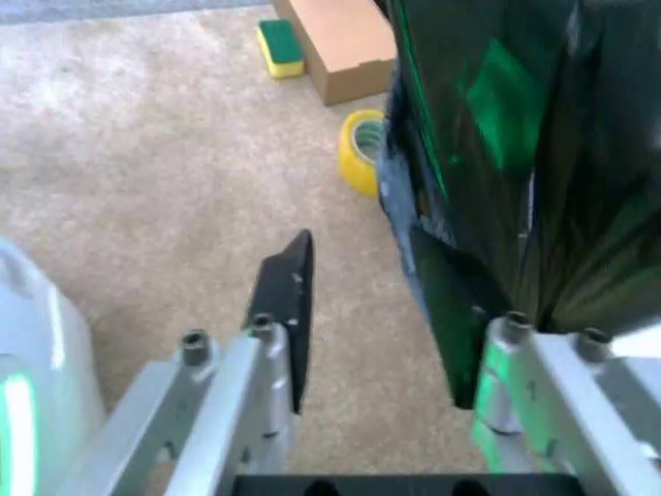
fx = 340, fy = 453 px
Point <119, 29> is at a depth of 634 millimeters.
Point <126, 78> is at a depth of 585 millimeters.
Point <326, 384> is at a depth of 422 millimeters.
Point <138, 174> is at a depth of 504 millimeters.
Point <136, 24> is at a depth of 651 millimeters.
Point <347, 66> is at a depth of 626 millimeters.
